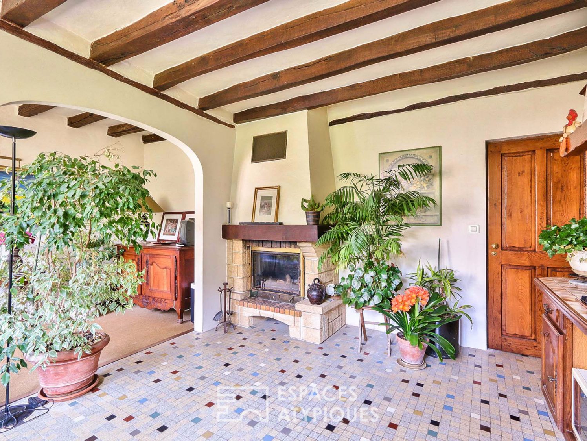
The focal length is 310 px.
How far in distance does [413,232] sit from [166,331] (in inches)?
119

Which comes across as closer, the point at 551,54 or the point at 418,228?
the point at 551,54

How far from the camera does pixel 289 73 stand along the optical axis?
282 centimetres

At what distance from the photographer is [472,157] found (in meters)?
3.01

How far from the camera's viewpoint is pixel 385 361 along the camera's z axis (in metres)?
2.74

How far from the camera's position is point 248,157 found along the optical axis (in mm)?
3868

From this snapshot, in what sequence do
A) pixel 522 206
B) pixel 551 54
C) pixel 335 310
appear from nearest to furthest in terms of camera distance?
pixel 551 54
pixel 522 206
pixel 335 310

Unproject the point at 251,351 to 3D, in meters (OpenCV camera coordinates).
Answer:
(-0.41, 1.27, 2.99)

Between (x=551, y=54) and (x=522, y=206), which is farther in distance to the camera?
(x=522, y=206)

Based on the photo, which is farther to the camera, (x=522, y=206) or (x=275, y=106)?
(x=275, y=106)

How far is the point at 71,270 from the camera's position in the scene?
2.35 m

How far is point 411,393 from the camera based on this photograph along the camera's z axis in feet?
7.26

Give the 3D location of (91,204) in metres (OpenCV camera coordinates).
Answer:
(-1.32, -0.11, 2.03)

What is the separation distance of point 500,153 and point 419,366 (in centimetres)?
215

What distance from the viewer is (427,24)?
2152mm

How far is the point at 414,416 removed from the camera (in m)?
1.95

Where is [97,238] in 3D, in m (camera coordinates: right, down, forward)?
(-1.61, 0.15, 2.54)

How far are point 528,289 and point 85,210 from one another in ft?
12.3

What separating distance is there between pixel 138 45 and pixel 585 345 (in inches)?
134

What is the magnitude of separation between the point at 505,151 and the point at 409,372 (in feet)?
7.41

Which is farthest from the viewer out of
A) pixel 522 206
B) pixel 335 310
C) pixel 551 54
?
pixel 335 310

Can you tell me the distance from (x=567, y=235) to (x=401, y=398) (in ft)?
5.15

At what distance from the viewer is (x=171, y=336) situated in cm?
338
